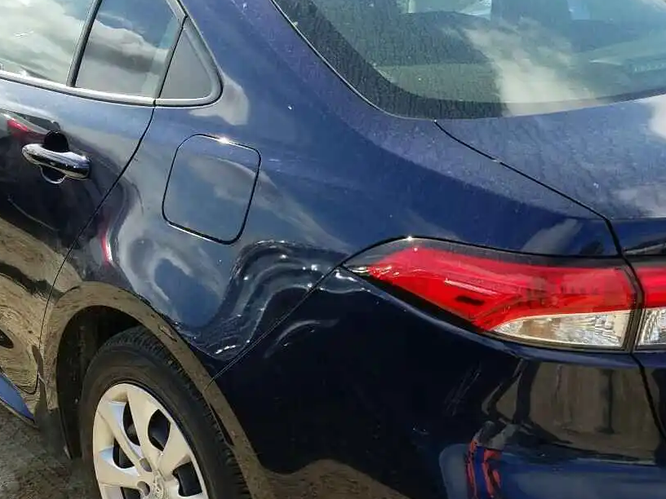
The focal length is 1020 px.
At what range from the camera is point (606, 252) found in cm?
156

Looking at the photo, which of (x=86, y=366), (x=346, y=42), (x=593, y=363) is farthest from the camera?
(x=86, y=366)

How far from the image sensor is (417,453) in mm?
1661

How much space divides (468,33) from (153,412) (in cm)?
103

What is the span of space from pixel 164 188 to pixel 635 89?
0.96 m

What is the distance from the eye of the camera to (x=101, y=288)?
7.12ft

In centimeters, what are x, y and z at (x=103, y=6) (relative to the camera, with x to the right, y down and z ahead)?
(-53, -57, 240)

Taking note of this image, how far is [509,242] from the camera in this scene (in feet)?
5.23

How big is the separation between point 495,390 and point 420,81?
63 centimetres

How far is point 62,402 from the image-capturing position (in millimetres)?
2490

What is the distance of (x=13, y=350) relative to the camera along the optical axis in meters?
2.67

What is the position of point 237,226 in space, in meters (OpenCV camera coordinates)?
(-0.17, -0.04, 1.88)

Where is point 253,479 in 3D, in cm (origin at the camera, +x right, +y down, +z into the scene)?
(-15, 43, 190)

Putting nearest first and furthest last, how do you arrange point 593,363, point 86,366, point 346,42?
1. point 593,363
2. point 346,42
3. point 86,366

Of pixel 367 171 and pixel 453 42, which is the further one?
pixel 453 42

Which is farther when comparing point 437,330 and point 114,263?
point 114,263

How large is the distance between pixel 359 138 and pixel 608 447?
67cm

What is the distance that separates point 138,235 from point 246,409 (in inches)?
17.8

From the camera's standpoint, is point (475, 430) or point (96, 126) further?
point (96, 126)

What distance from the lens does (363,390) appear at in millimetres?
1701

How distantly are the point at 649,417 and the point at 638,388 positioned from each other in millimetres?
51

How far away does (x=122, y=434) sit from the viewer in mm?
2279

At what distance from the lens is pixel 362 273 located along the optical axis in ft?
5.56
